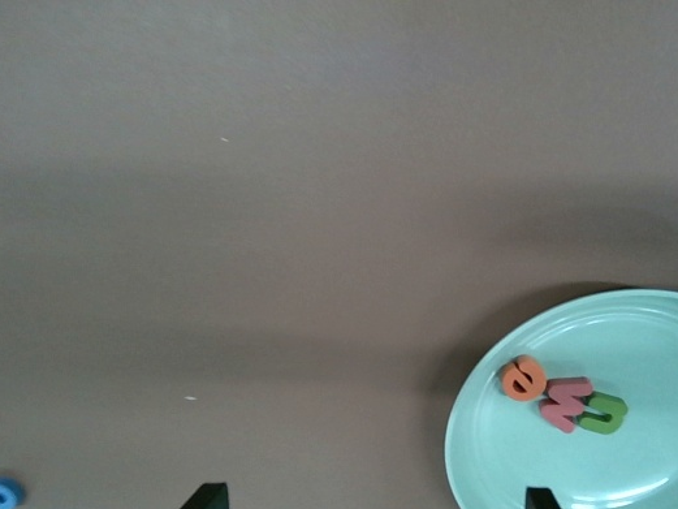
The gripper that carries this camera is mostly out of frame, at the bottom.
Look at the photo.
For alignment with the round mint-green plate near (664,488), the direction of travel is right.
Along the tool axis, the round mint-green plate sits beyond the tool tip by 15cm.
